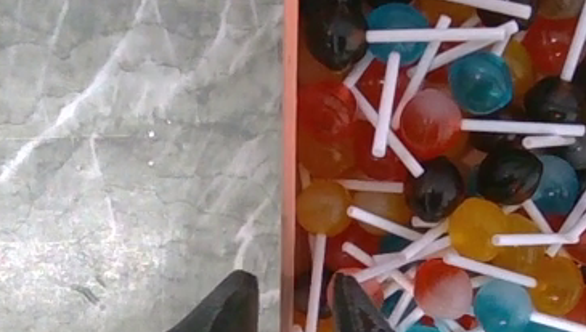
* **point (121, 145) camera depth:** 185 millimeters
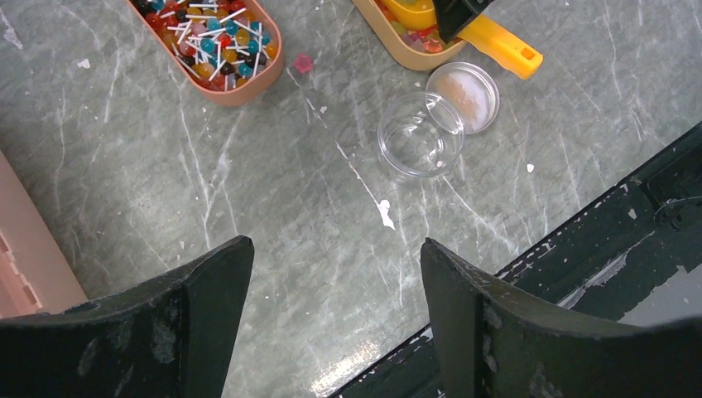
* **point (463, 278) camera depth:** 97 millimeters
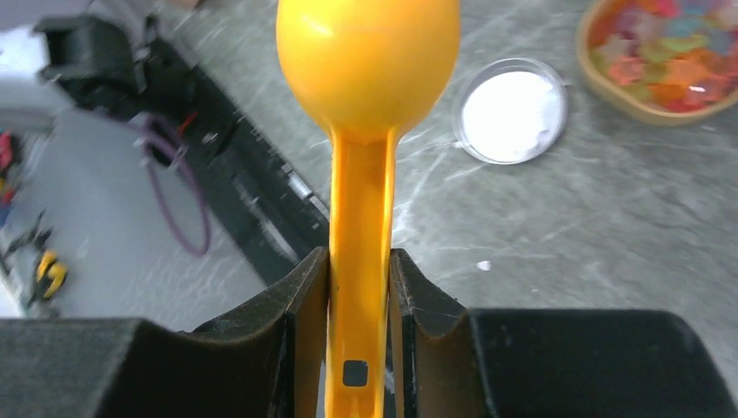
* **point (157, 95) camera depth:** 428 millimeters
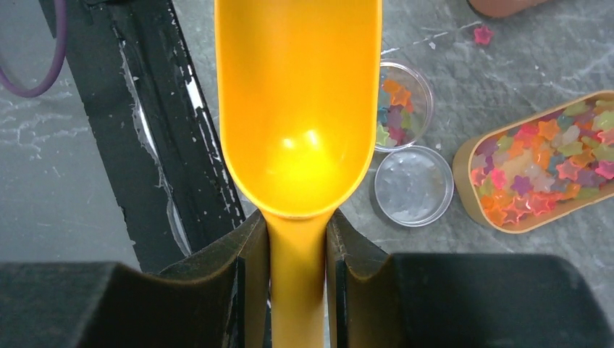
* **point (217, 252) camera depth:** 89 millimeters
